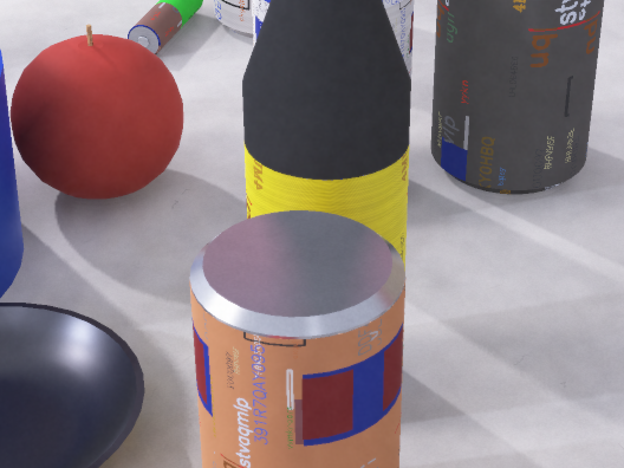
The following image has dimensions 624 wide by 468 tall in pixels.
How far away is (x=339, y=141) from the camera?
464mm

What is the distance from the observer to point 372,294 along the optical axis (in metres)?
0.403

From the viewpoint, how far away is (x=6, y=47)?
83.1 cm

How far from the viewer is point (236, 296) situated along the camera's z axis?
403 mm

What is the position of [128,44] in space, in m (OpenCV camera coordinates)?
(-0.088, -0.091, 0.661)

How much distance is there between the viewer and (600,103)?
2.513 ft

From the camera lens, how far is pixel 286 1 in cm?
45.7

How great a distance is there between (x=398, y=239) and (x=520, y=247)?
155 mm

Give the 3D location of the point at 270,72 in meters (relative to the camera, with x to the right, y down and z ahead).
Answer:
(-0.014, -0.055, 0.464)

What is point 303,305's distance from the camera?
399mm

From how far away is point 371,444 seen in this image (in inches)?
16.81
